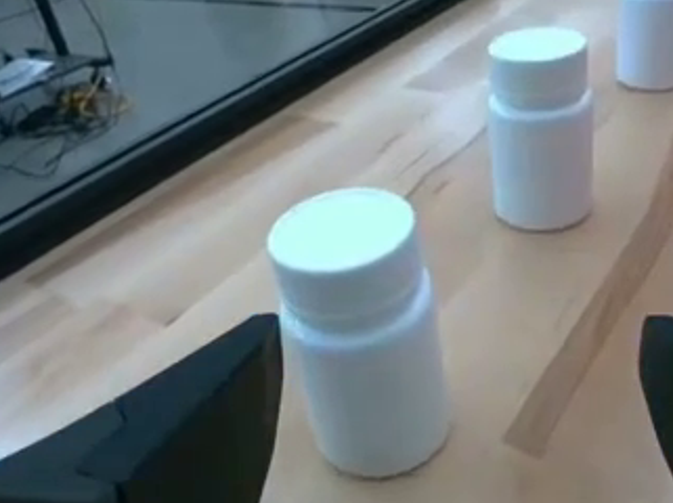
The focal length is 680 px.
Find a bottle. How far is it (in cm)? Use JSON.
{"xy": [342, 242], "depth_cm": 15.6}
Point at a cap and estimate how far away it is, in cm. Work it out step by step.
Position in the image: (537, 55)
Edge pixels: (491, 69), (585, 69)
Apparent size = 585 - 491 = 94 px
Actual size ≈ 3.3 cm
Distance = focal length × actual size / apparent size = 680 × 3.3 / 94 = 23.9 cm
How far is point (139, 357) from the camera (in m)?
0.241
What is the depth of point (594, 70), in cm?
39.6
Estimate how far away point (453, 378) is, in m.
0.212
